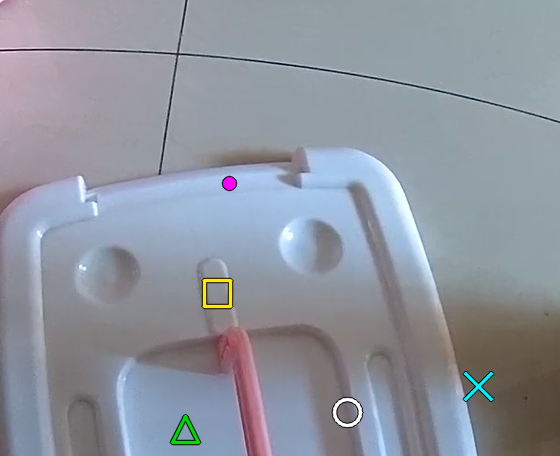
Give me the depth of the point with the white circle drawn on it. Approximately 0.229 m
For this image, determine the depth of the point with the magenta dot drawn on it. Approximately 0.264 m
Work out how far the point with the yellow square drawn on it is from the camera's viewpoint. Approximately 0.240 m
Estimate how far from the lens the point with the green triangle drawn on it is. Approximately 0.218 m
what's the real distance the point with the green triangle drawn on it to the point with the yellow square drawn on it Approximately 0.056 m
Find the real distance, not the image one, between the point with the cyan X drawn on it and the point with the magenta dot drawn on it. Approximately 0.147 m
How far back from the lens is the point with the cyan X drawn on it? Approximately 0.259 m
